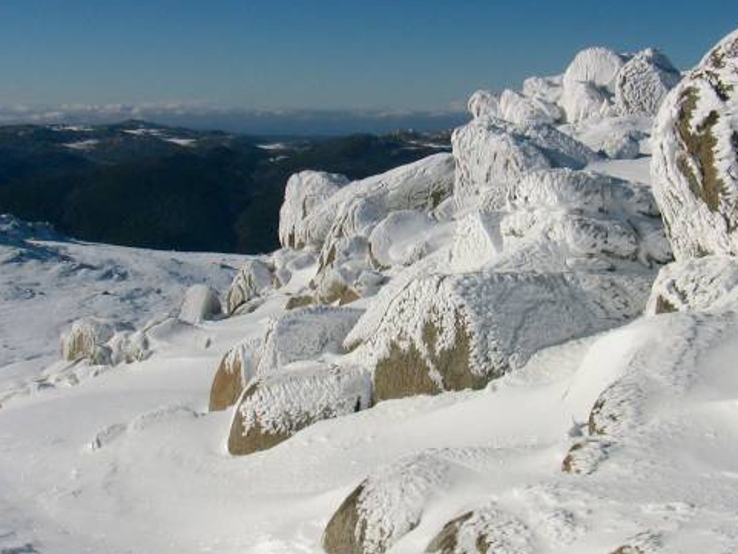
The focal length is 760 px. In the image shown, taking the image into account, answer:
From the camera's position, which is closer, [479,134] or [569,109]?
[479,134]

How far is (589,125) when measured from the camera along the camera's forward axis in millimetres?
35569

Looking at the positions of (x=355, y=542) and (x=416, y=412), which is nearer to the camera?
(x=355, y=542)

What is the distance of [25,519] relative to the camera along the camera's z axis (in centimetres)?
1258

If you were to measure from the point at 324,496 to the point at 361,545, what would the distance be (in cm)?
213

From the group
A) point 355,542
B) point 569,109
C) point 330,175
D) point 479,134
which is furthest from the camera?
point 569,109

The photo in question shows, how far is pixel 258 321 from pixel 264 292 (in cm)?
551

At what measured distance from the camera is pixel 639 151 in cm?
3087

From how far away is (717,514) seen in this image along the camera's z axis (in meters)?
6.34

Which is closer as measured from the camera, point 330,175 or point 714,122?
point 714,122

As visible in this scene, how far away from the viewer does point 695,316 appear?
1039cm

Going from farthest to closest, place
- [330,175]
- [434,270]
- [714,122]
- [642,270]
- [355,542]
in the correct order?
[330,175] > [434,270] > [642,270] > [714,122] > [355,542]

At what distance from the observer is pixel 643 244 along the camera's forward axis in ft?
48.9

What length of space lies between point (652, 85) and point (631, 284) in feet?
89.8

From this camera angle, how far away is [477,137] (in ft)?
86.8

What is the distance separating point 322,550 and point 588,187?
396 inches

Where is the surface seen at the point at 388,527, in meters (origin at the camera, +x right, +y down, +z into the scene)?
(0.22, 2.76, 8.40)

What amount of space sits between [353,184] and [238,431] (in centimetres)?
1988

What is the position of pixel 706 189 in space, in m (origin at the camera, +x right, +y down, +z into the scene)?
(5.55, -1.44, 12.27)

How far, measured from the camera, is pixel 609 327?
43.3ft

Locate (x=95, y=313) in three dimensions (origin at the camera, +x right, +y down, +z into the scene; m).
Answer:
(-16.24, 2.19, 46.01)

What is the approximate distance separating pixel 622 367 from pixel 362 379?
5.15 meters

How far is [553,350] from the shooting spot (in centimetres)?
1270
